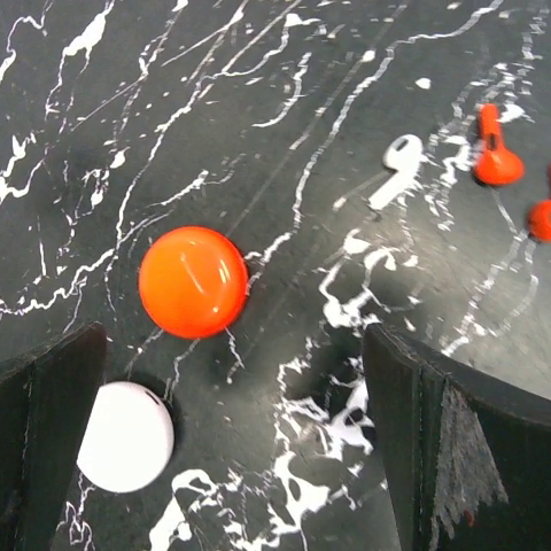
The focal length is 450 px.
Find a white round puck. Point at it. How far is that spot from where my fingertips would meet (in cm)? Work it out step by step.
Where the fingertips would meet: pixel (233, 330), depth ≈ 14.9 cm
White round puck: pixel (125, 452), depth ≈ 20.3 cm
Ahead = object depth − fingertip depth = 20.3 − 14.9 = 5.4 cm
Right of the fingertips ≈ -5.2 cm
Down from the fingertips ≈ 6.2 cm
Straight-line distance = √(ahead² + right² + down²) = √(5.4² + (-5.2)² + 6.2²) = 9.7 cm
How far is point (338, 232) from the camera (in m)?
0.198
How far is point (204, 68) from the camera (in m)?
0.215
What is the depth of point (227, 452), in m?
0.209
